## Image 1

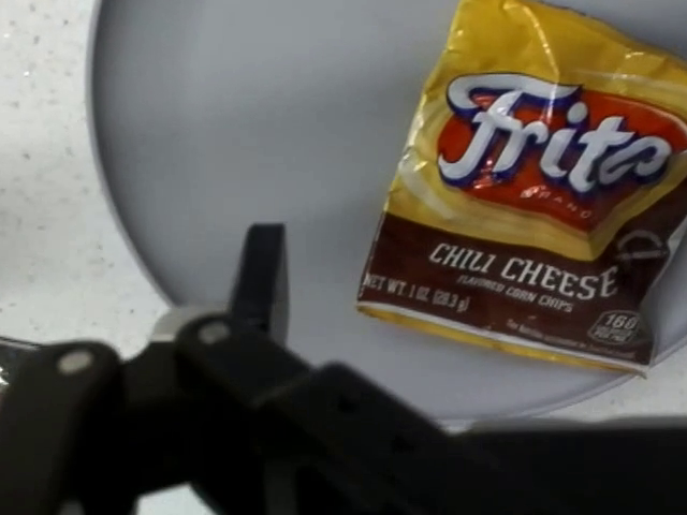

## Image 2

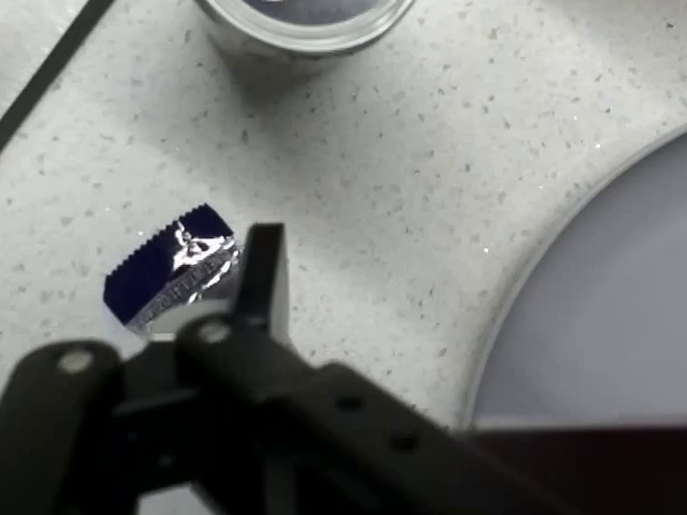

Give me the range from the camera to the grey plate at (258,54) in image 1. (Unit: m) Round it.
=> around 0.28 m
